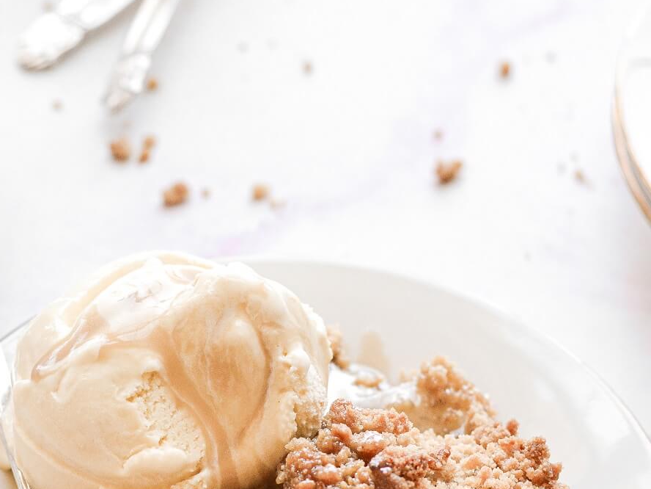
* **range to the scoop of ice cream:** 38.7 centimeters
* **the spot at pixel x=148, y=373 camera distance:** 38.5 centimeters
* **closer to camera (the spot at pixel x=117, y=401 vs the spot at pixel x=325, y=84):** the spot at pixel x=117, y=401
* **the spot at pixel x=267, y=150 distance to camera:** 51.5 centimeters
* **estimated 3D distance, the spot at pixel x=325, y=84 to the spot at pixel x=267, y=150:** 3.3 centimeters
